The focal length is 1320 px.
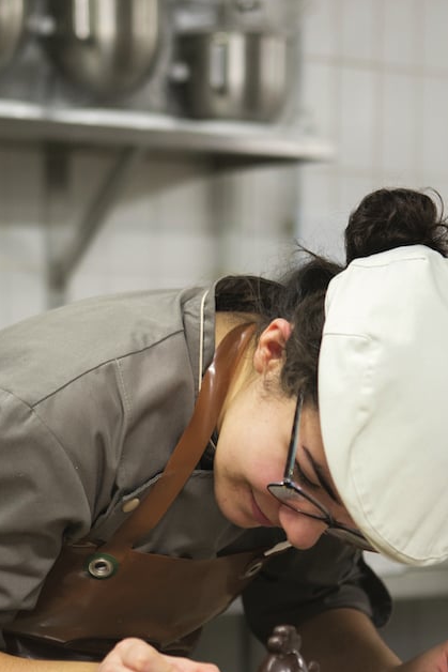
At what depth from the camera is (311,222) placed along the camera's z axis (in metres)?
3.41

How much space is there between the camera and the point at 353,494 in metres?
1.16

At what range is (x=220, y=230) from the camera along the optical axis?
3274 millimetres

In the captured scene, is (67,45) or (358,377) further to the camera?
(67,45)

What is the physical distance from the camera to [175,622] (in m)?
1.50

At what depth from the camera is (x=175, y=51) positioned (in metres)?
2.89

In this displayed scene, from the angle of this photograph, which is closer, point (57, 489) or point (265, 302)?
point (57, 489)

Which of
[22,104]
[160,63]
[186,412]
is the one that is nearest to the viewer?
[186,412]

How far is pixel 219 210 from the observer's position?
3271mm

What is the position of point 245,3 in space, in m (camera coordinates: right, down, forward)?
(0.04, -0.70, 2.83)

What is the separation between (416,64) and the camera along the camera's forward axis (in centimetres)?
360

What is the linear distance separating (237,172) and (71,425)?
2.06 metres

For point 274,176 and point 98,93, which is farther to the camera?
point 274,176

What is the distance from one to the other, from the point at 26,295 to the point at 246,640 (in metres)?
0.92

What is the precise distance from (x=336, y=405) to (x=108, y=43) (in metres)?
1.64

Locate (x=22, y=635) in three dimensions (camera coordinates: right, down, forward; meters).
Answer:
(-0.22, 0.32, 1.41)

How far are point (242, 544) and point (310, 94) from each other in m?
2.10

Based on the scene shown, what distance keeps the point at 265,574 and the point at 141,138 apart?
1.27 meters

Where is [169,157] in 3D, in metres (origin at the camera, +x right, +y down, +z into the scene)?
(-0.13, -0.42, 3.18)

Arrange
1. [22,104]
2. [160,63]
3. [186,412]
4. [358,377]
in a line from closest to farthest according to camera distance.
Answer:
[358,377], [186,412], [22,104], [160,63]

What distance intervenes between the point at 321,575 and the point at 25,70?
165cm

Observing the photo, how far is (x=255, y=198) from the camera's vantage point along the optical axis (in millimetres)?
3320

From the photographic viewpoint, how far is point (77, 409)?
129cm
